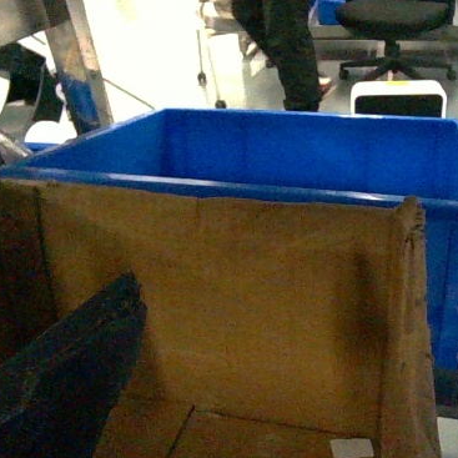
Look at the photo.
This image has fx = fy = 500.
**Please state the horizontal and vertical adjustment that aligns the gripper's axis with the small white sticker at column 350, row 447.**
The gripper should go 0.024m right and 0.287m down.

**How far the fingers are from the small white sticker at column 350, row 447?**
0.321m in a straight line.

